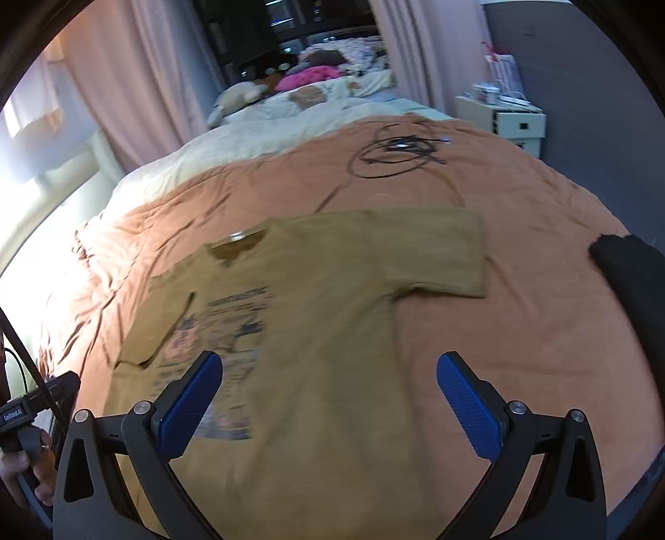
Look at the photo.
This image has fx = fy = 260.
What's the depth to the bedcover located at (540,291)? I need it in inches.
10.4
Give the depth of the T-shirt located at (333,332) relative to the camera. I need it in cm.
31.6
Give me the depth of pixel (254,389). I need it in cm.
28.8
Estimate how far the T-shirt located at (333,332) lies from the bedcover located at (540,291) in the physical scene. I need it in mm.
286
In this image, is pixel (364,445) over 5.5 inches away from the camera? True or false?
True.
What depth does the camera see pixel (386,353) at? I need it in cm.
27.6
